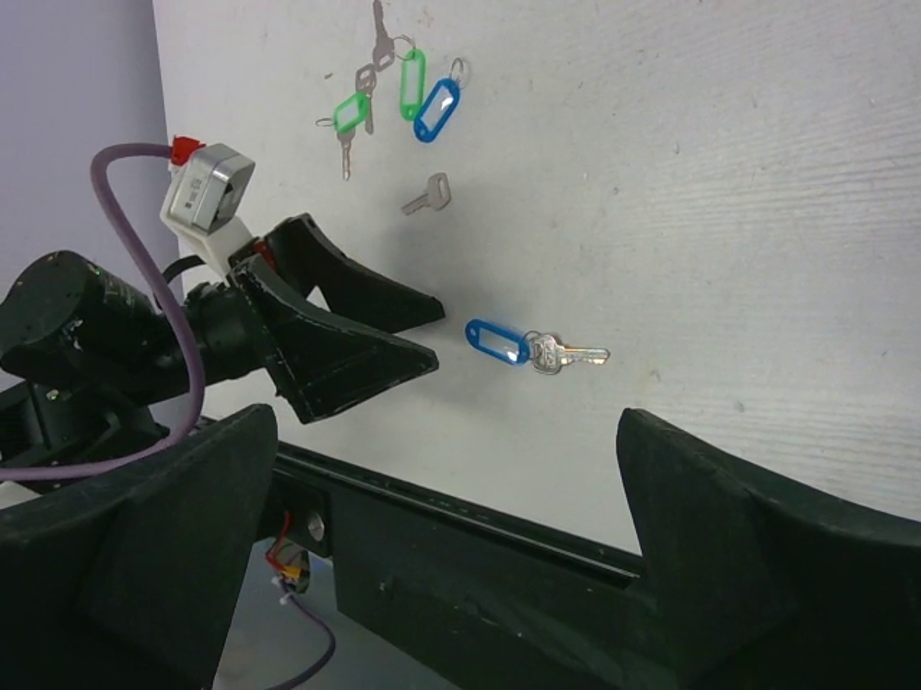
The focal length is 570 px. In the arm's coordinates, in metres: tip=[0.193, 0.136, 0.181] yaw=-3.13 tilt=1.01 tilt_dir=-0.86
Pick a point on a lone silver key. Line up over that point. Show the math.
Lone silver key: at (428, 196)
Going straight down, the gripper lands at: (718, 341)
Gap right in the picture ~ -0.211 m
Gap up in the picture ~ 0.082 m
Picture right, in the arm's axes = (cos(yaw), sin(yaw)) = (cos(-3.13), sin(-3.13)) = (-1.000, -0.012)
Picture up, in the arm's axes = (-sin(yaw), cos(yaw)) = (0.012, -1.000)
Move = gap right * picture right + gap up * picture up = -0.211 * (-1.000, -0.012) + 0.082 * (0.012, -1.000) = (0.212, -0.079) m
Goal = tip + move = (0.193, 0.136) + (0.212, -0.079) = (0.405, 0.057) m
Distance to move = sqrt(0.212**2 + (-0.079)**2) = 0.226 m
Already lined up (within 0.02 m)? 0.226 >= 0.02, so no
